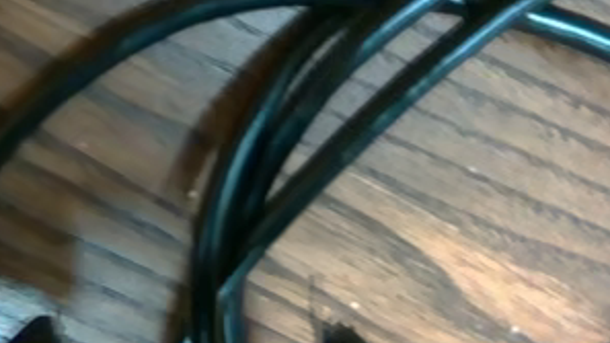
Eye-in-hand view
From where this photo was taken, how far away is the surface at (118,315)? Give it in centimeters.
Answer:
10.8 cm
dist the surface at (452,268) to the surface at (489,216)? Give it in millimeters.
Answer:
11 mm
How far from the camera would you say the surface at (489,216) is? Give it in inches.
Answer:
4.9 in
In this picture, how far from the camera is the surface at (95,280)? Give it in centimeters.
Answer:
10.4 cm
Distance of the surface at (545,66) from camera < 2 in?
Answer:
no
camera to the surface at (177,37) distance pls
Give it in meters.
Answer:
0.095 m
